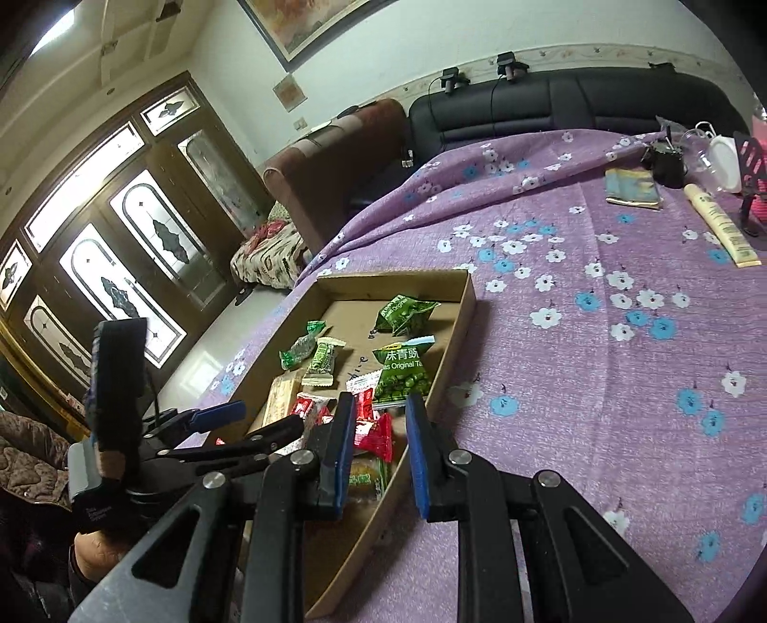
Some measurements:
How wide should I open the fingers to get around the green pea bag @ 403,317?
43mm
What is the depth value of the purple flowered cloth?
162mm
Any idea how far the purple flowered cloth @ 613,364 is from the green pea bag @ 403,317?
180mm
